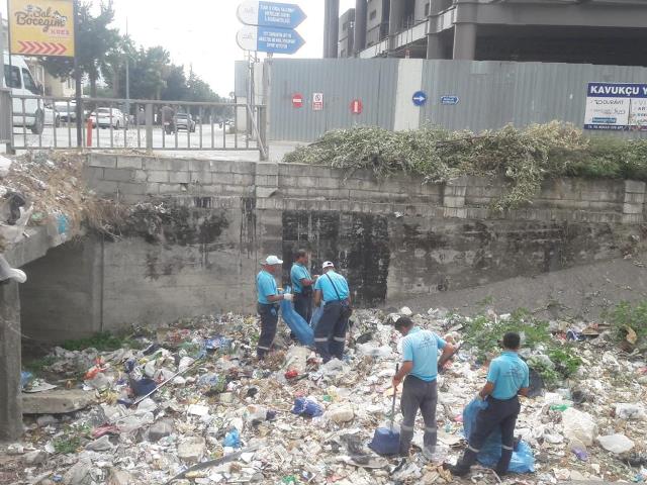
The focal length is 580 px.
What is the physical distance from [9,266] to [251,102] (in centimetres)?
645

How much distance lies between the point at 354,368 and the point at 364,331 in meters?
1.52

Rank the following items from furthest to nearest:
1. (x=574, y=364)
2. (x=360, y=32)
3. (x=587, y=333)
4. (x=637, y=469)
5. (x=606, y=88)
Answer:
(x=360, y=32) > (x=606, y=88) > (x=587, y=333) > (x=574, y=364) > (x=637, y=469)

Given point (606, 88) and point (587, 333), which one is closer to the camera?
point (587, 333)

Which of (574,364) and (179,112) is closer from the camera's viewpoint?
(574,364)

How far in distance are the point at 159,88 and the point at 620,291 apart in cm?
3932

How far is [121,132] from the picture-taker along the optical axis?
977 centimetres

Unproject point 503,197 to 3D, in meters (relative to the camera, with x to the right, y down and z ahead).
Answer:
(3.03, -0.76, 9.80)

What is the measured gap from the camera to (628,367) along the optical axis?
7.59 meters

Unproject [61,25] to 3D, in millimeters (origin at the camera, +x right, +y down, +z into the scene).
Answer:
(-4205, -3476, 9352)

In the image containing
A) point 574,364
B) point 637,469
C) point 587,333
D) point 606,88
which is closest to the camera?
point 637,469

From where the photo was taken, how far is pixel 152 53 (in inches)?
1661

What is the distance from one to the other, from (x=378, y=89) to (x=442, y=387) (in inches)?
318

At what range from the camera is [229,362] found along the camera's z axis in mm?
8008

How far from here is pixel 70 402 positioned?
661cm

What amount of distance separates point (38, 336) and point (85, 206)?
252 cm

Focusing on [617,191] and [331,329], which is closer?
[331,329]

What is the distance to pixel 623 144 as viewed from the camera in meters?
10.1

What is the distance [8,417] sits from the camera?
611cm

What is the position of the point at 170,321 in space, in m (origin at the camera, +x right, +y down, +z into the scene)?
(-2.59, 1.34, 9.86)

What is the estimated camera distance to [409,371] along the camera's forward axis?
507 cm

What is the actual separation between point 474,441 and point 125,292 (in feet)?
21.7

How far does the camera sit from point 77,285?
950 centimetres
